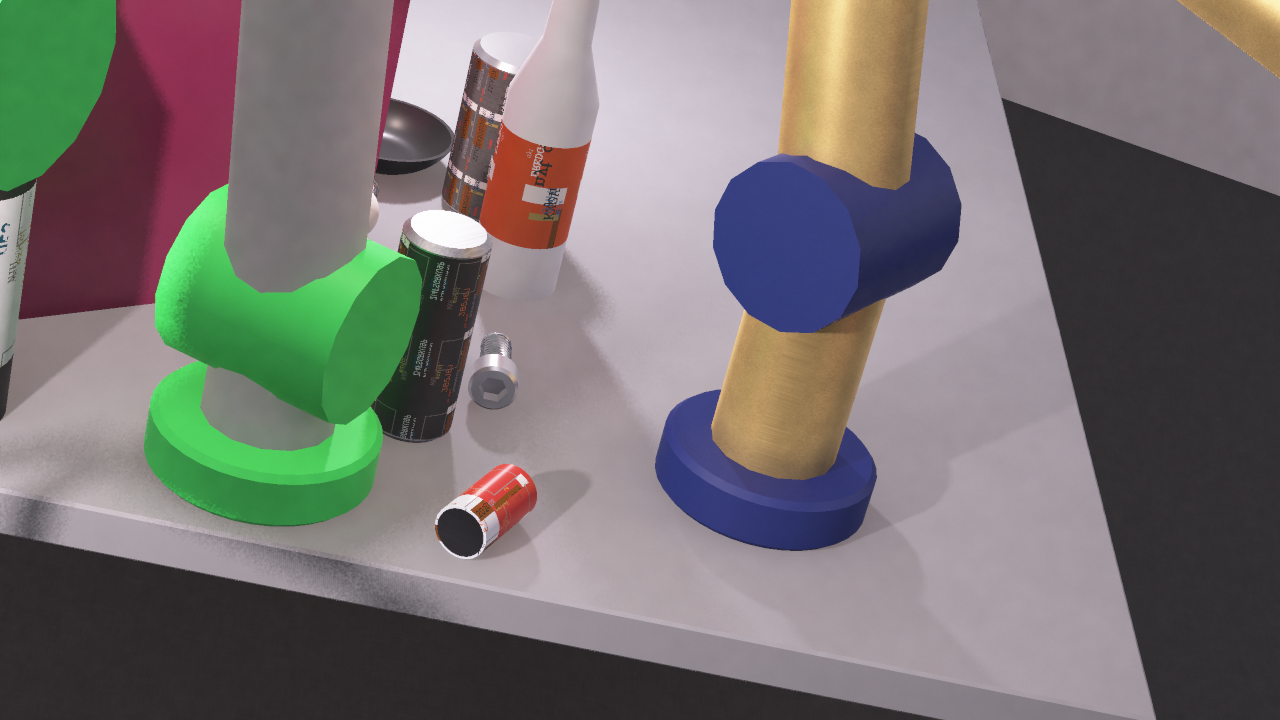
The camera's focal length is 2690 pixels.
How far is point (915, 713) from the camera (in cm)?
153.5
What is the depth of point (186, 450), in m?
1.486
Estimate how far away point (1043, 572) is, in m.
1.645
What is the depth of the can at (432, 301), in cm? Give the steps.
True size ≈ 14.0 cm
Endpoints: (403, 440), (452, 212)
Size in the image = √((452 - 403)² + (440 - 212)²) = 233 px
Distance = focal length × true size / size in the image = 2690 × 14.0 / 233 = 161.6 cm
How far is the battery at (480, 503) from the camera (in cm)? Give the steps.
True size ≈ 3.3 cm
Endpoints: (468, 488), (504, 533)
Size in the image = √((504 - 468)² + (533 - 488)²) = 58 px
Distance = focal length × true size / size in the image = 2690 × 3.3 / 58 = 153.1 cm
